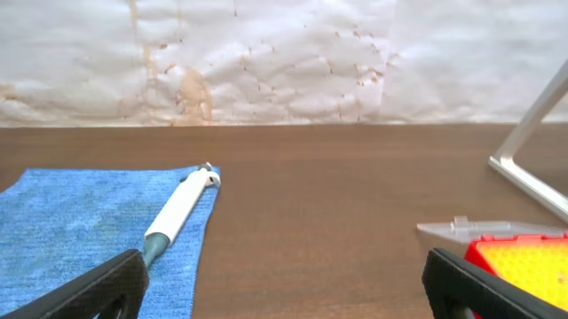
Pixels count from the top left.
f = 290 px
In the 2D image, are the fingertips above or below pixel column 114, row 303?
above
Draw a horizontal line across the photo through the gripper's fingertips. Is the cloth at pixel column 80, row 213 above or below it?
above
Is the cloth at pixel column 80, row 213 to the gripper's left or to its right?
left
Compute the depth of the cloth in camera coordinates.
36cm
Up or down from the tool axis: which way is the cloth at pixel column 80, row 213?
down
